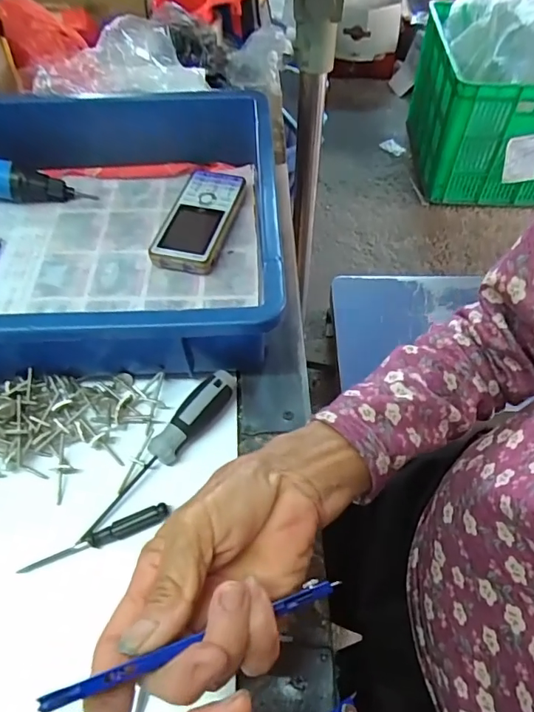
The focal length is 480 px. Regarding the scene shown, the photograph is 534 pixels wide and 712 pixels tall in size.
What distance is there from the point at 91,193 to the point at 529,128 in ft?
4.75

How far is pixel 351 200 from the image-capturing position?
177.8 centimetres

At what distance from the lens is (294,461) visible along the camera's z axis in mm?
238

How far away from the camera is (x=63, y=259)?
0.46 meters

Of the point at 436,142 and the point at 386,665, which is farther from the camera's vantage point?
the point at 436,142

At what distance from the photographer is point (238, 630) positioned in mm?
172

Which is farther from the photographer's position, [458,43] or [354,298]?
[458,43]

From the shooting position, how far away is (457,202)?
168.4 cm

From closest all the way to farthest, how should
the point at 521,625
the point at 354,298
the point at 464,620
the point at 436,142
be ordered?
the point at 521,625
the point at 464,620
the point at 354,298
the point at 436,142

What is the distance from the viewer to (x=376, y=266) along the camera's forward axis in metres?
1.51

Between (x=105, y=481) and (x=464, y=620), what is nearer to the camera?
(x=464, y=620)

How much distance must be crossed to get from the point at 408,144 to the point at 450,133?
44.9cm

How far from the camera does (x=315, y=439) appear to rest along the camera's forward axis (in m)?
0.25

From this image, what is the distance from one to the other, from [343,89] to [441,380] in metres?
2.32

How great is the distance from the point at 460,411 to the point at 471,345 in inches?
1.72

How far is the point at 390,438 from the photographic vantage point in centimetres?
26.5

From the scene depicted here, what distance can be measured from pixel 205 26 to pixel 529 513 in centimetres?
72.9

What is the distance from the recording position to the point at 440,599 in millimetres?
271

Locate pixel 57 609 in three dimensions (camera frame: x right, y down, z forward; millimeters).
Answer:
(-132, 161, 294)

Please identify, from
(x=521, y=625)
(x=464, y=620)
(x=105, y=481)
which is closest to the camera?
(x=521, y=625)

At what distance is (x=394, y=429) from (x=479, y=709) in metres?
0.16

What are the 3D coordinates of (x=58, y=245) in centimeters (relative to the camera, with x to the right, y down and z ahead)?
(-19.1, -9.9, 46.8)

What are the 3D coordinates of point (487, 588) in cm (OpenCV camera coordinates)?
(12.1, 12.7, 24.4)
